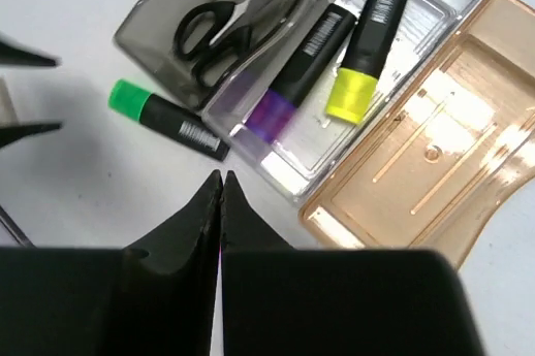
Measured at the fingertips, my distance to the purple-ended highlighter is 141 mm.
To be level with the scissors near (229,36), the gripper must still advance 154 mm.
